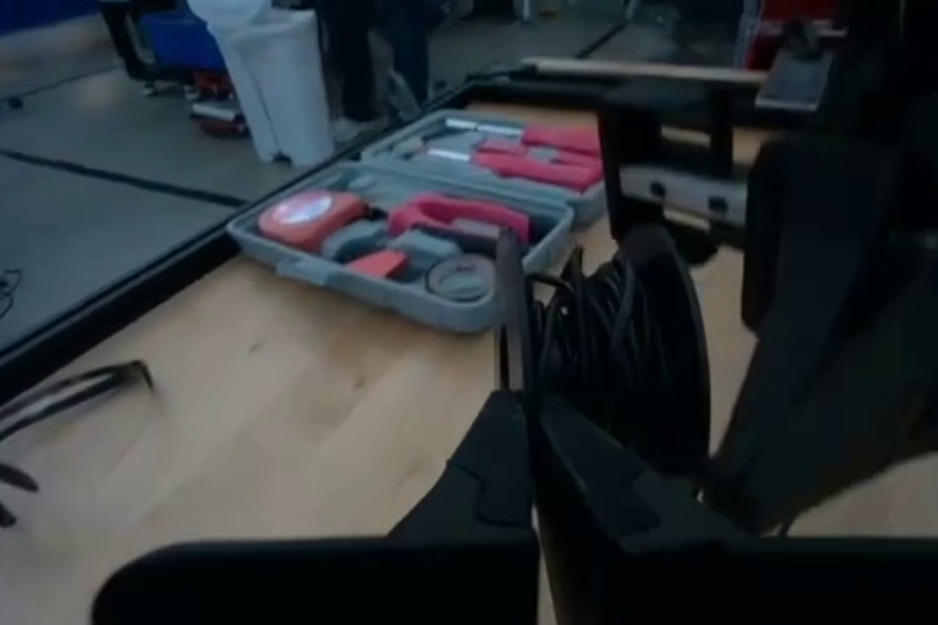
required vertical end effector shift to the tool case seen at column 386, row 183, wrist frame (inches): 0.3 up
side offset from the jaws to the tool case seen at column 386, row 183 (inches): 3.2 left
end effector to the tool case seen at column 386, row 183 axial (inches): 13.0
